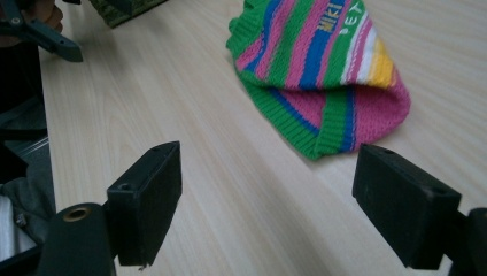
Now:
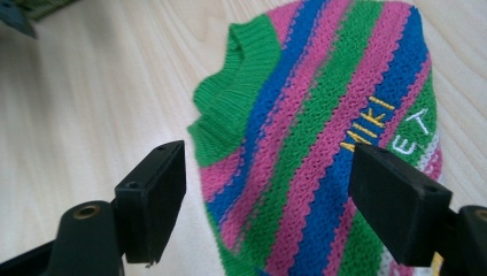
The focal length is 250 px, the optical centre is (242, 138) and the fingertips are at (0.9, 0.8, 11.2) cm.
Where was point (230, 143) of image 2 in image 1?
[255, 32]
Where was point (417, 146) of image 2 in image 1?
[357, 19]
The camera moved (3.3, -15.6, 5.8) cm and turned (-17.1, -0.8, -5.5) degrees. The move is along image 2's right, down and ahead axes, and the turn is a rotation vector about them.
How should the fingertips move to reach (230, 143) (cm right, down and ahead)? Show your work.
In image 1: (255, 32)
Lens distortion: small
Corrected for the turn = (255, 32) rotated by (17.1, 0.8, 5.5) degrees = (278, -70)
Shift in y = -70 - 143 = -213 px
Pixels from centre = -70 - 138 = -208 px
Depth = (focal length * move down - pixels from centre * move ahead) / shift = (250 * (-15.6) - (-208) * 5.8) / (-213) = (-3900 - (-1206.4)) / (-213) = -2693.6 / (-213) = 12.6 cm
Right of the camera = (x - centre x) * depth / focal length = (230 - 242) * 12.6 / 250 = -0.6 cm
Down from the camera = (y - centre y) * depth / focal length = (143 - 138) * 12.6 / 250 = 0.3 cm
Offset = (right, down, depth) - fingertips = (-0.6, 0.3, 12.6) - (0.9, 0.8, 11.2) = (-1.5, -0.5, 1.4) cm
If I closed now, would that point be between the fingertips? maybe
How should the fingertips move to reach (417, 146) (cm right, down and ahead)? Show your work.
In image 1: (357, 19)
Lens distortion: small
Corrected for the turn = (357, 19) rotated by (17.1, 0.8, 5.5) degrees = (404, -77)
Shift in y = -77 - 146 = -223 px
Pixels from centre = -77 - 138 = -215 px
Depth = (focal length * move down - pixels from centre * move ahead) / shift = (250 * (-15.6) - (-215) * 5.8) / (-223) = (-3900 - (-1247)) / (-223) = -2653 / (-223) = 11.9 cm
Right of the camera = (x - centre x) * depth / focal length = (417 - 242) * 11.9 / 250 = 8.3 cm
Down from the camera = (y - centre y) * depth / focal length = (146 - 138) * 11.9 / 250 = 0.4 cm
Offset = (right, down, depth) - fingertips = (8.3, 0.4, 11.9) - (0.9, 0.8, 11.2) = (7.4, -0.4, 0.7) cm
If I closed now, would that point be between the fingertips? no
